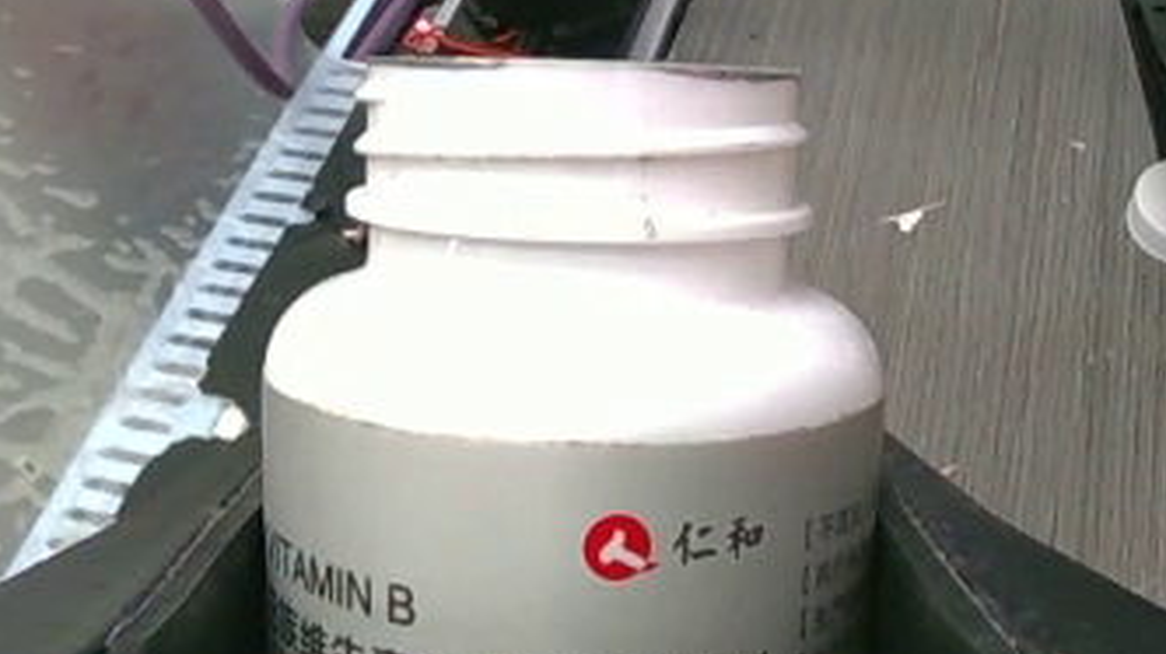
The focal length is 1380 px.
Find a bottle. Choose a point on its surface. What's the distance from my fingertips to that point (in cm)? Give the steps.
Where the fingertips would meet: pixel (570, 439), depth ≈ 14.9 cm
Bottle: pixel (575, 442), depth ≈ 9.0 cm
Forward = object depth - fingertip depth = 9.0 - 14.9 = -5.9 cm
Right of the fingertips ≈ 0.1 cm
Down from the fingertips ≈ -0.7 cm
Distance = √(forward² + right² + down²) = √((-5.9)² + 0.1² + (-0.7)²) = 5.9 cm
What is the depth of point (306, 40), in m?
0.543
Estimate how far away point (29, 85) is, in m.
0.536
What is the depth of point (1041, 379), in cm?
41.3
